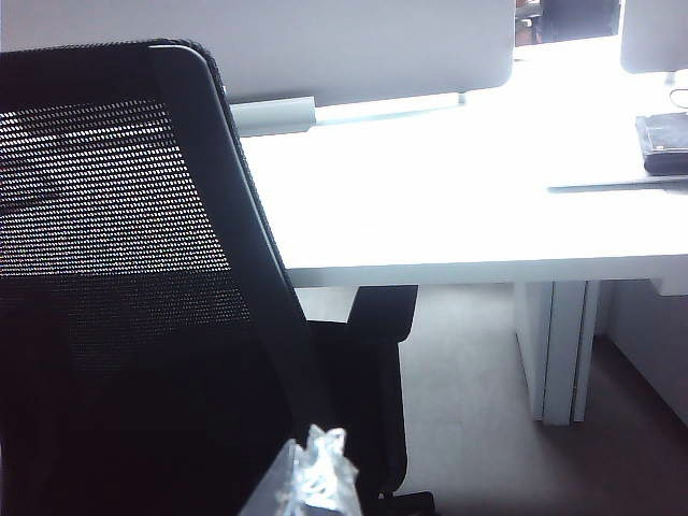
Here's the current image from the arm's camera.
Prompt: Point (219, 96) to point (330, 131), how far?
(a) 15.8 cm
(b) 71.2 cm
(c) 150.9 cm
(d) 33.5 cm
Response: (b) 71.2 cm

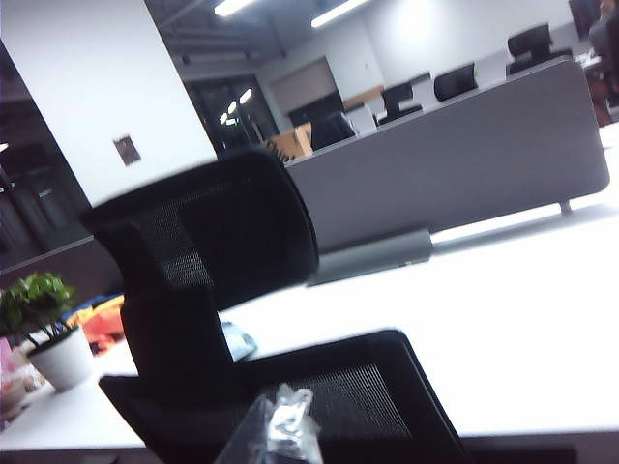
Prompt: Point (392, 222) to point (581, 224), how far?
(a) 45.6 cm
(b) 98.0 cm
Response: (a) 45.6 cm

